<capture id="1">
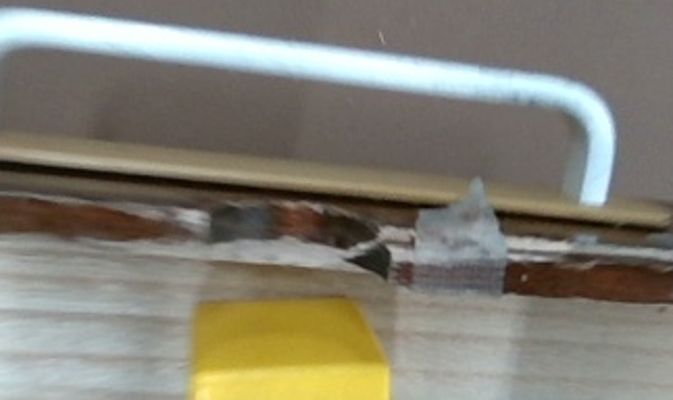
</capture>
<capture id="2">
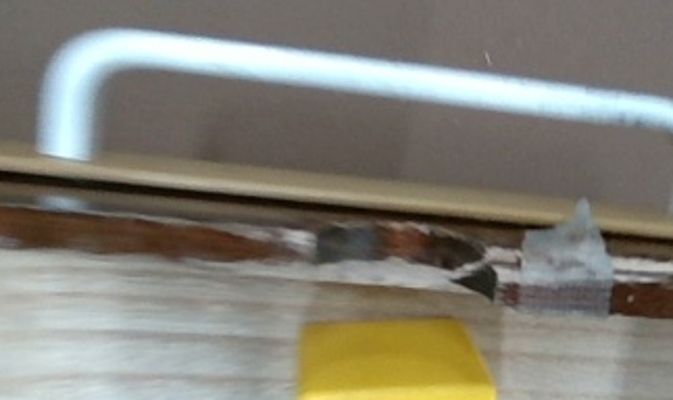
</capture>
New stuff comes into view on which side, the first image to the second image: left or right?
left

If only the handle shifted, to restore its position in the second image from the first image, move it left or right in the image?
right

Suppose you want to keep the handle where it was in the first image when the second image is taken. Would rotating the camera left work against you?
yes

